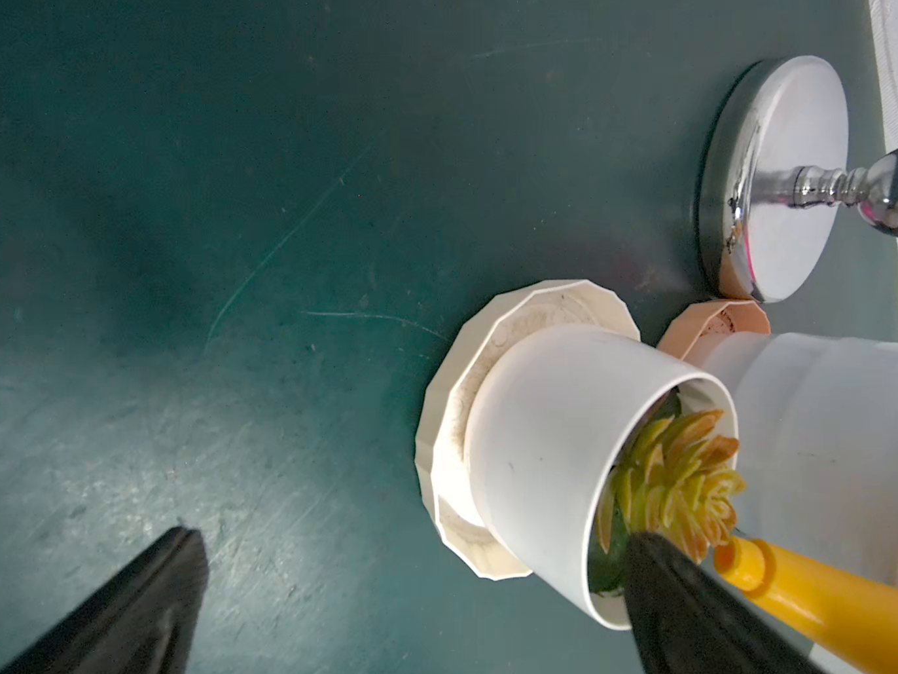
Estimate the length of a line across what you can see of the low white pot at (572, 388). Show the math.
True size ≈ 8.5 cm
Edges: (523, 563), (645, 345)
Apparent size = √((645 - 523)² + (563 - 345)²) = 250 px
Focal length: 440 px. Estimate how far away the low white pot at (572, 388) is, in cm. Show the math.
Depth = focal length × true size / apparent size = 440 × 8.5 / 250 = 15.0 cm
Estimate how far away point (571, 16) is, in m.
0.191
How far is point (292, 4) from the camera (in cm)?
13.5
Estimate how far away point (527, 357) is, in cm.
16.9
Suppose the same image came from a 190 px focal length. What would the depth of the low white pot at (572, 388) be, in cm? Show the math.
Depth = focal length × true size / apparent size = 190 × 8.5 / 250 = 6.5 cm
